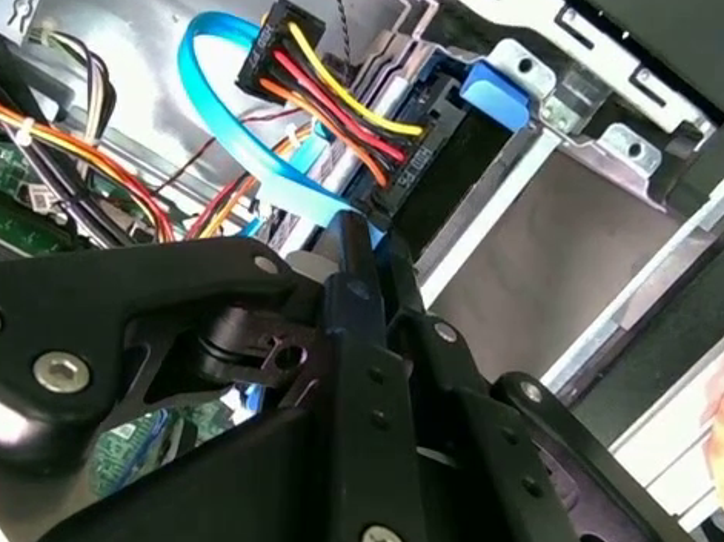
### Depth reading at pixel (592, 135)?
155 millimetres from the camera.

### which one is more distant pixel (486, 266) or pixel (692, 16)
Pixel (486, 266) is deeper.

### Is pixel (597, 455) less than 50 millimetres out from the lens? True or false?
False

### What's the range from the camera to pixel (297, 498)?
It's about 74 millimetres away.

### What's the z-distance of pixel (495, 295) from the camera?
273 millimetres or so.

### From the camera, how far is pixel (200, 149)?
The camera is 305 millimetres from pixel (200, 149).

